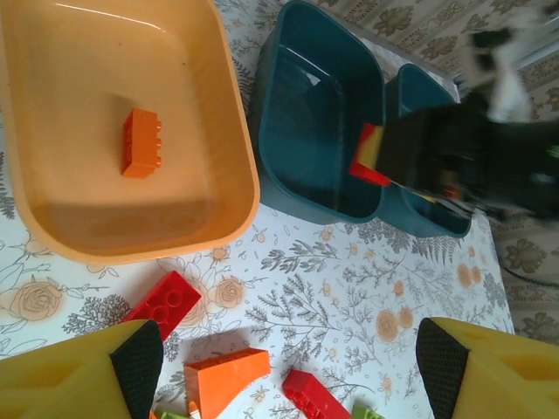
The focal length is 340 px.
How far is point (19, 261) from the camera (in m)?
0.234
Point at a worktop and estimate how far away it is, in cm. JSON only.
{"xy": [349, 287], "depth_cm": 40.5}
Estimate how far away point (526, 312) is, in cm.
65.6
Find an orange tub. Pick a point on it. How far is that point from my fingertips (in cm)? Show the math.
Where the fingertips would meet: pixel (289, 334), depth: about 9.4 cm
Orange tub: pixel (87, 218), depth: about 26.1 cm
Forward = object depth - fingertip depth = 26.1 - 9.4 = 16.7 cm
Right of the fingertips: about -15.2 cm
Down from the fingertips: about -2.8 cm
Straight-line distance = sqrt(forward^2 + right^2 + down^2) = sqrt(16.7^2 + (-15.2)^2 + (-2.8)^2) = 22.8 cm
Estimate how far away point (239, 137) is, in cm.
29.8
